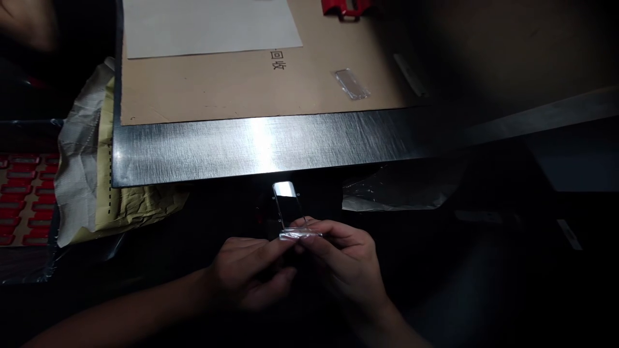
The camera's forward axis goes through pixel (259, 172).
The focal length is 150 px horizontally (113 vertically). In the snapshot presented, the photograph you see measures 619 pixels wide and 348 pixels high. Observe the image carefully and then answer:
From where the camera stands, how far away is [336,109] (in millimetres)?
262

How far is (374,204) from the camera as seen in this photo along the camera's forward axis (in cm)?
46.0

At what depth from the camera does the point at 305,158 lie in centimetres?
24.4

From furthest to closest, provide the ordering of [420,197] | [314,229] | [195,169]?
[420,197] > [195,169] > [314,229]

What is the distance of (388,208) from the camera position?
0.44m

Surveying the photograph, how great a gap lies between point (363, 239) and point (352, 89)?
12.37 inches

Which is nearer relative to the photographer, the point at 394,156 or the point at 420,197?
the point at 394,156

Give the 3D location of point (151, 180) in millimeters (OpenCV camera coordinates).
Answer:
(-161, 16, 228)

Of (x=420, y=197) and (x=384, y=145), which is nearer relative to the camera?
(x=384, y=145)

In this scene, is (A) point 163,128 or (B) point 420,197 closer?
(A) point 163,128

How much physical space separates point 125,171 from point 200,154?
4.56 inches

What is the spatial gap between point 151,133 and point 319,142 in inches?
10.66

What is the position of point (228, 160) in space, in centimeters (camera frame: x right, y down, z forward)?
(-4.9, -2.4, 23.9)

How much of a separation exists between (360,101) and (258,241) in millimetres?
342

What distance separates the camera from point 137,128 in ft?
0.80

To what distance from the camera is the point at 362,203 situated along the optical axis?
47.9cm

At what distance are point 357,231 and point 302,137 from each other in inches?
7.39

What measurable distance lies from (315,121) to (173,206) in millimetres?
539

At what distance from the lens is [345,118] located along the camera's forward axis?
0.26 meters

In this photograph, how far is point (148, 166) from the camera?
233 millimetres

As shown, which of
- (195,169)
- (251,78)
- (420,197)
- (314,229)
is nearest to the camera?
(314,229)

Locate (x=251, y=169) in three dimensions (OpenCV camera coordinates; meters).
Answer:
(-0.012, -0.005, 0.237)

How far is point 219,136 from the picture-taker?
24.7 cm
